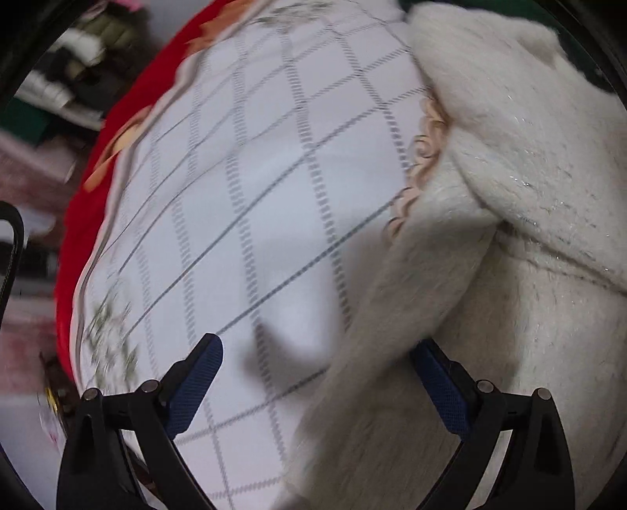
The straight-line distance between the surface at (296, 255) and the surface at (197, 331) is 0.08 m.
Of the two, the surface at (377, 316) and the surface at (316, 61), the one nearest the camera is the surface at (377, 316).
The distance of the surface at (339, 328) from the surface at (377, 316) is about 0.03 m.
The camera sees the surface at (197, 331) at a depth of 0.14 m.
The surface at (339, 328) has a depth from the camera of 0.11 m.
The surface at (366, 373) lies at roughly 0.09 m from the camera.
